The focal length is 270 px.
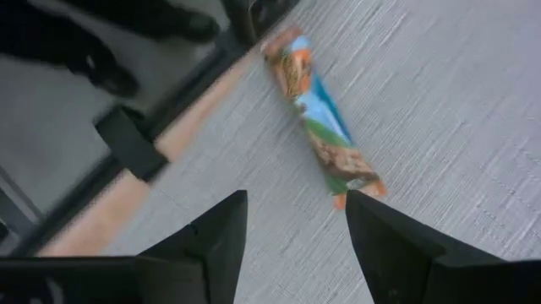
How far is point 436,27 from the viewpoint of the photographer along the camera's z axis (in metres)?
0.22

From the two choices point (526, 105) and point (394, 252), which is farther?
point (526, 105)

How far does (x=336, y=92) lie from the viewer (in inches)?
8.53

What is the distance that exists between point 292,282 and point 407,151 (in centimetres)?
13.4

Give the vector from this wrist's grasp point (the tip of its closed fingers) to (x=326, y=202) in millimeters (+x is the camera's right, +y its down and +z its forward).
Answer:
(32, 19, 102)

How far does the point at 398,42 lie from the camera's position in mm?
218

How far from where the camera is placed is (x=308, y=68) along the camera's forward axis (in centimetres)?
21.0

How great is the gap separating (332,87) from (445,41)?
9.8 centimetres

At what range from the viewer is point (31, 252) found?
0.22 meters

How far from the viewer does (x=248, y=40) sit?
202 mm

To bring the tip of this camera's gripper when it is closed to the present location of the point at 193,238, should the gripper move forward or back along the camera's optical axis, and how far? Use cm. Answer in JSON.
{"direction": "back", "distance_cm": 4.3}

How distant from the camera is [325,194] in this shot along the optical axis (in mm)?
211

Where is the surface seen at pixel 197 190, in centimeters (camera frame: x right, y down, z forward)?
(-5.8, 2.9, 21.4)

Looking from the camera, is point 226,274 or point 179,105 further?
point 179,105

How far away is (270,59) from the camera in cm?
21.5

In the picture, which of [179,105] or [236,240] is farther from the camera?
[179,105]

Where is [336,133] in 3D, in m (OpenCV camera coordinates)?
(0.048, -0.015, 0.203)

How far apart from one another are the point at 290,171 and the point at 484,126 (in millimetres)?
156

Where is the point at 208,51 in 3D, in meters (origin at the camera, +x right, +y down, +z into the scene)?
(-0.049, -0.079, 0.212)

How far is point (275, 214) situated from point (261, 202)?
14 mm

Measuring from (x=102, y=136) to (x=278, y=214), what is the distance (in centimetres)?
15.1

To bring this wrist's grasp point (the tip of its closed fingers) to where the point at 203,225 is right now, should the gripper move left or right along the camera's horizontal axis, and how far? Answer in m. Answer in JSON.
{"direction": "left", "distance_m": 0.029}

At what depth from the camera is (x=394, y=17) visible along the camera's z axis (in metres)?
0.22

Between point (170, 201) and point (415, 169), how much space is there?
19.2 centimetres

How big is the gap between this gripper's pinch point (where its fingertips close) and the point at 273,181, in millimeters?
104
